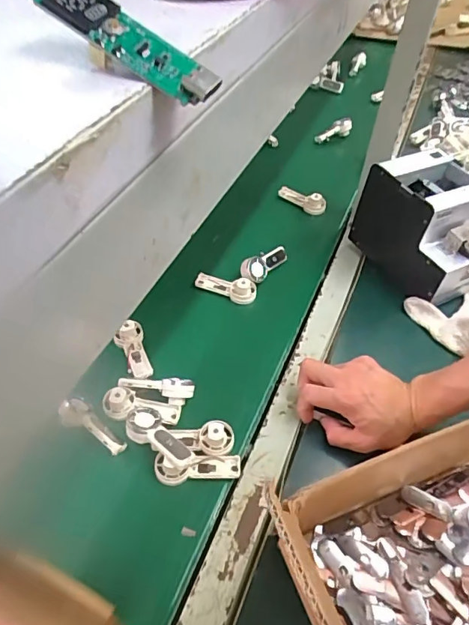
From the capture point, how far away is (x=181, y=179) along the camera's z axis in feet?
0.486

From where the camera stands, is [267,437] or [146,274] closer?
[146,274]

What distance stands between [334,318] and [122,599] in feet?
1.450

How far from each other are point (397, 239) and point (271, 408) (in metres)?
0.328

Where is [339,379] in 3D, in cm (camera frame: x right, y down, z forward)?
(12.0, 7.7, 53.6)

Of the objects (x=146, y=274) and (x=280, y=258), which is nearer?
(x=146, y=274)

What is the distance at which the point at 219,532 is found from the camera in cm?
47.4

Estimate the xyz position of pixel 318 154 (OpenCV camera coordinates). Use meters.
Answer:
(0.189, -0.353, 1.059)

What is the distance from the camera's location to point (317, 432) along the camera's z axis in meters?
0.562

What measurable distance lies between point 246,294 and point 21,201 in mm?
612

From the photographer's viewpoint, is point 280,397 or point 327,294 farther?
point 327,294

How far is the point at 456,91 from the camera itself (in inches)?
50.79

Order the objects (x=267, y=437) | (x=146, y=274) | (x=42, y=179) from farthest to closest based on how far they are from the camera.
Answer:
(x=267, y=437) → (x=146, y=274) → (x=42, y=179)

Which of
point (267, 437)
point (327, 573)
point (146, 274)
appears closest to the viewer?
point (146, 274)

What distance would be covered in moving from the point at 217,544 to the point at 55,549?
15.8 cm

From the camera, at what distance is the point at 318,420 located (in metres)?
0.563

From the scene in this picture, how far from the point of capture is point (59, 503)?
46.0cm

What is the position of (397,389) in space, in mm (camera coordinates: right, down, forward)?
(186, 88, 537)

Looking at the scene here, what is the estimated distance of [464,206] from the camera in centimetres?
66.2

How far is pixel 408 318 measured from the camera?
0.693 metres

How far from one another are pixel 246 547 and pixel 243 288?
1.163 ft

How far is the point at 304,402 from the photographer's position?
0.545 m

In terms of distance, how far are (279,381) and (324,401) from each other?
0.323 feet
